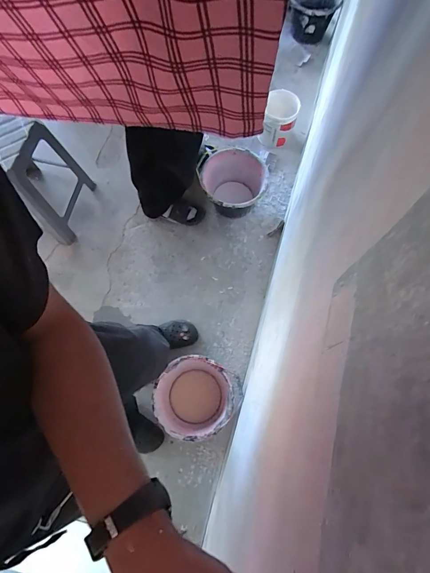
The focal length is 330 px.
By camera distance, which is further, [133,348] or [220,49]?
[133,348]

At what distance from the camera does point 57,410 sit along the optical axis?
1.089 ft

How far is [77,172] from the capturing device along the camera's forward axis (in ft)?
5.252

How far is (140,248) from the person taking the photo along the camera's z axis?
1.591 m

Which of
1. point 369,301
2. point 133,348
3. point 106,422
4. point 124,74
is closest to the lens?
point 369,301

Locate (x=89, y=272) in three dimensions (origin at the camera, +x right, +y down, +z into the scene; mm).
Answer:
(-574, -64, 1529)

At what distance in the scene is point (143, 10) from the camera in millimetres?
447

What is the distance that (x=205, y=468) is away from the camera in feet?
4.249

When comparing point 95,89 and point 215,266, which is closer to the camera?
point 95,89

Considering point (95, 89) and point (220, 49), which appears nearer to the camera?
point (220, 49)

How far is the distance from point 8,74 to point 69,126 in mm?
1183

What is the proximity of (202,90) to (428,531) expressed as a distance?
0.621m

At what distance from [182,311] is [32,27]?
3.735 ft

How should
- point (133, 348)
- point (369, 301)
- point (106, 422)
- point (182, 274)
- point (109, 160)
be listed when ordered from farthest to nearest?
point (109, 160)
point (182, 274)
point (133, 348)
point (106, 422)
point (369, 301)

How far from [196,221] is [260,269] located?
0.392 metres

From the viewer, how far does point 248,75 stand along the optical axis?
51.7cm

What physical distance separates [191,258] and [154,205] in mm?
290

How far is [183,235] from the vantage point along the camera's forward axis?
5.331 feet

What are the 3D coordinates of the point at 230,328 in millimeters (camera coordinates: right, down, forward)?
(67, 181, 1459)

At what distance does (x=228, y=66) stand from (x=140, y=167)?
0.746m

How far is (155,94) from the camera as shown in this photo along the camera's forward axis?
1.931 feet

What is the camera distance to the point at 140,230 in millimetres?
1620

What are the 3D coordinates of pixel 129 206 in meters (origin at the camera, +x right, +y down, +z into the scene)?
(-0.418, -0.392, 1.643)
